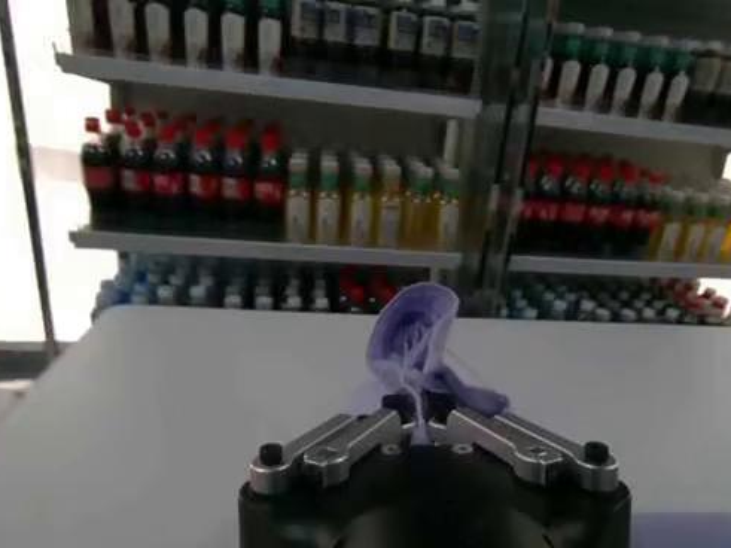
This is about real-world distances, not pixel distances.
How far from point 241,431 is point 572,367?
15.46 inches

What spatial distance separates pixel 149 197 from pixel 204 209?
119 millimetres

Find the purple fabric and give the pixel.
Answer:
[414, 341]

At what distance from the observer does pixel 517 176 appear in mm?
1063

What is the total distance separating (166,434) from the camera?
16.50 inches

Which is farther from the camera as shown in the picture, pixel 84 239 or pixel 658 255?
pixel 658 255

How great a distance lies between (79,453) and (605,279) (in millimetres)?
1524

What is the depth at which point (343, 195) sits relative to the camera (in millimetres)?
1190

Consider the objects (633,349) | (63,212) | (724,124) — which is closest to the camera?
(633,349)

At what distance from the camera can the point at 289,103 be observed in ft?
4.506

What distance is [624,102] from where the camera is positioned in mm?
1204

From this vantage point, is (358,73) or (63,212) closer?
(358,73)

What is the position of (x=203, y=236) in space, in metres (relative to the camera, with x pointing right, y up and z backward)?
(-0.370, 0.087, -1.144)

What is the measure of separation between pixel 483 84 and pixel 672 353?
74.8 cm

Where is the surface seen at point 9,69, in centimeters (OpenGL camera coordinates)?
(-64.7, 37.2, -92.2)

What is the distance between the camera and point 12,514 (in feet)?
1.100

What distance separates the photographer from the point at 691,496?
39.6 centimetres

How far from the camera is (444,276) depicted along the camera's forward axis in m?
1.426
